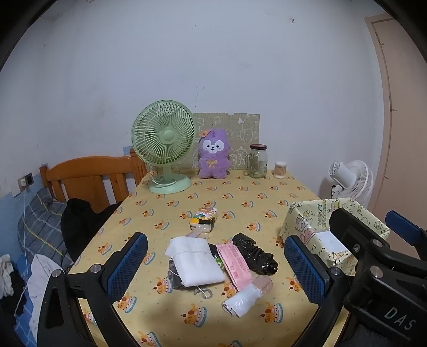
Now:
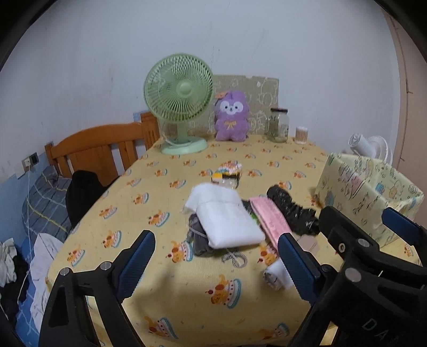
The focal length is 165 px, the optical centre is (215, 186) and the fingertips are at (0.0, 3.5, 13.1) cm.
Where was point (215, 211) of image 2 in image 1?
[186, 260]
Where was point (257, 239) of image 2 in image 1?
[218, 280]
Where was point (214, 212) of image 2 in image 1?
[185, 261]
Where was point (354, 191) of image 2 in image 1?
[306, 240]
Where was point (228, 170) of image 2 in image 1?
[204, 214]
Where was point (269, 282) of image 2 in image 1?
[227, 311]
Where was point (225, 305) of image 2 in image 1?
[194, 325]
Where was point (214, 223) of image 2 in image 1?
[185, 270]
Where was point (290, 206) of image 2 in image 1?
[251, 251]
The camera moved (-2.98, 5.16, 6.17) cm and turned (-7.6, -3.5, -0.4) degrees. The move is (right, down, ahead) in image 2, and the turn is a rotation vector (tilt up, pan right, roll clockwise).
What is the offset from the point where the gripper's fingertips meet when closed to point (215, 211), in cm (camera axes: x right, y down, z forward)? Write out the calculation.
Match in image 1: (186, 260)
Lens distortion: too large to triangulate
Depth by eye: about 17.8 cm
Right of the camera = (x - centre x) * depth / focal length = (215 - 215) * 17.8 / 165 = 0.0 cm
Down from the camera = (y - centre y) * depth / focal length = (211 - 186) * 17.8 / 165 = 2.7 cm
Offset = (right, down, depth) - fingertips = (0.0, 2.7, 17.8) - (0.0, 3.5, 13.1) = (0.0, -0.8, 4.7) cm
Would the fingertips close on that exact spot? no
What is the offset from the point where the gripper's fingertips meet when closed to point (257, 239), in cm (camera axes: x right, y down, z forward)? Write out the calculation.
Match in image 1: (218, 280)
Lens distortion: large, but it has little effect on this depth
With the camera's turn undone = (218, 280) rotated by (7.6, 3.5, 0.4) degrees = (227, 253)
Shift in x = 227 - 257 = -30 px
Pixels from centre = 227 - 215 = 12 px
Depth = (focal length * move right - pixels from centre * move ahead) / shift = (165 * (-2.98) - 12 * 6.17) / (-30) = (-491.7 - 74.04) / (-30) = -565.74 / (-30) = 18.9 cm
Right of the camera: about 5.1 cm
Down from the camera: about 6.4 cm
Offset = (right, down, depth) - fingertips = (5.1, 6.4, 18.9) - (0.0, 3.5, 13.1) = (5.1, 2.9, 5.8) cm
Would the fingertips close on that exact spot? no
